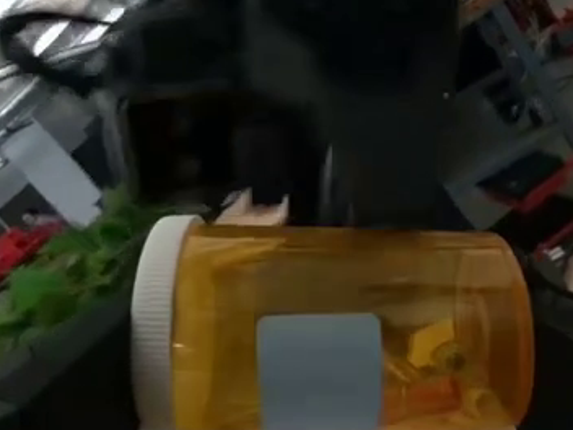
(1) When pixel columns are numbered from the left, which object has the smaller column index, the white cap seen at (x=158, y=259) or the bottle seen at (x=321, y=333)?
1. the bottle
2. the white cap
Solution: 2
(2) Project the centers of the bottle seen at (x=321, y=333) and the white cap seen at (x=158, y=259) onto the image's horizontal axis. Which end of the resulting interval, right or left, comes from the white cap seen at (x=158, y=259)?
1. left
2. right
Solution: 1
